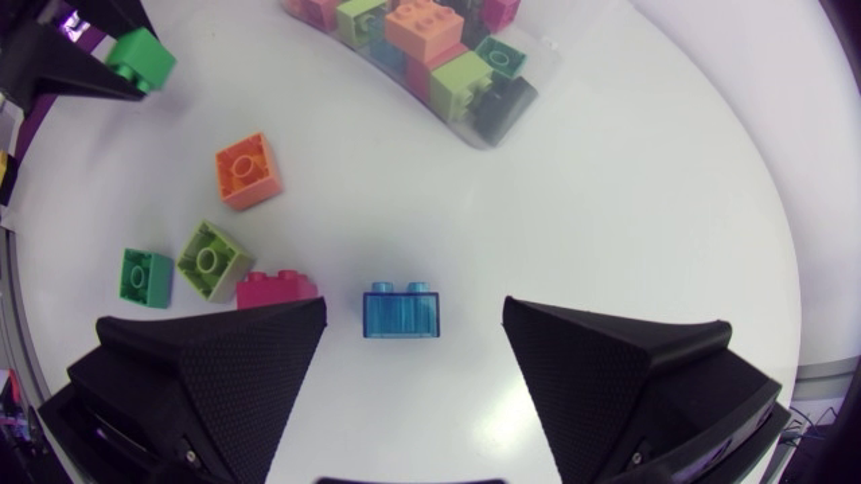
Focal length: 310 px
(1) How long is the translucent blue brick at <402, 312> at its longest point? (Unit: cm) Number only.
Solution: 3.2
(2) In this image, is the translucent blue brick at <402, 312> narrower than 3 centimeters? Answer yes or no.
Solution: yes
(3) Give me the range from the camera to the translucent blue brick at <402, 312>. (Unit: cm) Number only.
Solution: 12.2
